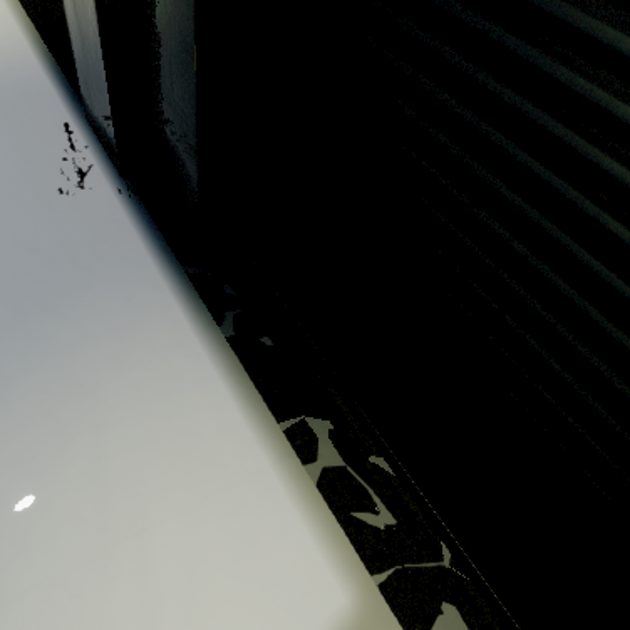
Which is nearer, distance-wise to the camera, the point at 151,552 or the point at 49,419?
the point at 151,552

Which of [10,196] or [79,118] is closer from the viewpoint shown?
[10,196]

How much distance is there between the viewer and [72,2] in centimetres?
371

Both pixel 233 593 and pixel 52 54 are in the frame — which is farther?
pixel 52 54

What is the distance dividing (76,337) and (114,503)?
1089 mm

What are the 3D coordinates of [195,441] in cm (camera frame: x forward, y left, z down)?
(296, 67, 69)

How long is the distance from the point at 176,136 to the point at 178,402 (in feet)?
5.61

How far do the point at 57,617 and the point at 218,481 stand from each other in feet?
2.95

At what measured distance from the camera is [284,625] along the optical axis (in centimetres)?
248

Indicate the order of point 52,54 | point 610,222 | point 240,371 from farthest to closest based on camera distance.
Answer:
point 52,54, point 240,371, point 610,222

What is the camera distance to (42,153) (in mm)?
4303

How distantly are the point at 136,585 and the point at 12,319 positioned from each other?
1.80 meters

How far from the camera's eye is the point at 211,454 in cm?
293

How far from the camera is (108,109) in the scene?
3.88 metres

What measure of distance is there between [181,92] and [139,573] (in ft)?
8.48

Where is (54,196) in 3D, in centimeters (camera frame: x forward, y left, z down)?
(401, 200, -91)

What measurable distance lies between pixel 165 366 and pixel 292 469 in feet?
3.24

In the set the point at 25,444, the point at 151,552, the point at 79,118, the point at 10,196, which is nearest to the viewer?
the point at 151,552

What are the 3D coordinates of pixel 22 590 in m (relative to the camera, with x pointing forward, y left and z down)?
(2.39, 1.31, 1.22)

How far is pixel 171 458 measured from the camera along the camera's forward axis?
9.45 ft

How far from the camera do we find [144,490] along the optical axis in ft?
9.05

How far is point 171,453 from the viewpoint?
2.90 m

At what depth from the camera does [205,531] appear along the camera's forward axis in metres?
2.68
